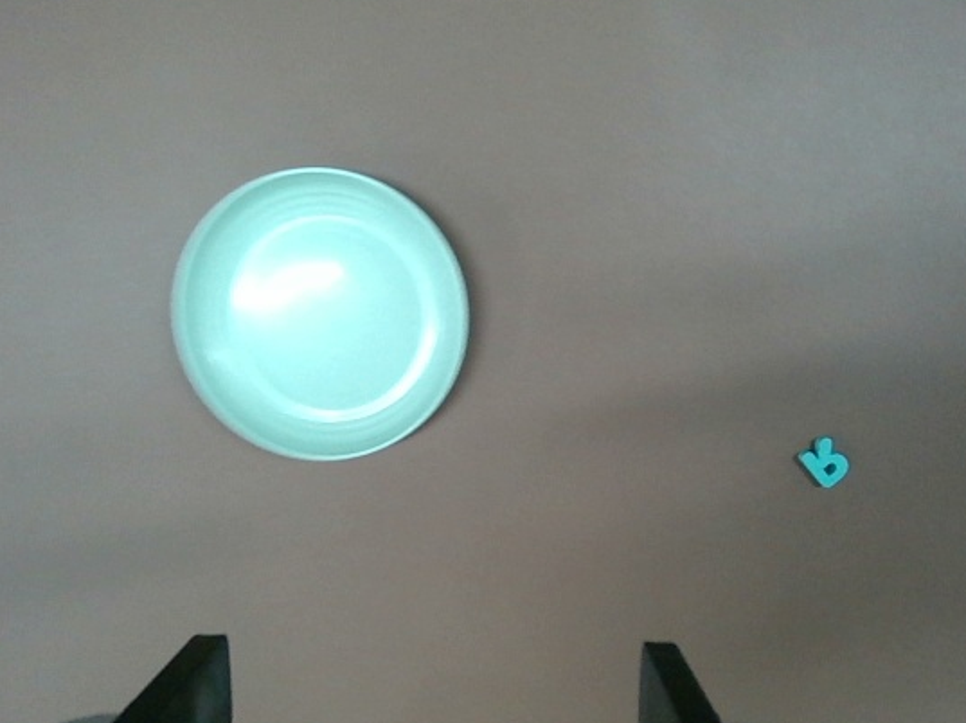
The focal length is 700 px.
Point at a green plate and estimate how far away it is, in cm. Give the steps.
Pixel: (322, 317)
Endpoints: (171, 314), (468, 314)
Size in pixels = 468 - 171 = 297 px
Real size ≈ 20.4 cm
Distance = focal length × real size / size in pixels = 700 × 20.4 / 297 = 48.1 cm
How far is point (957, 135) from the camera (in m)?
0.481
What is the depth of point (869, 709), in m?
0.569
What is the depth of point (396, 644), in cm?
55.6
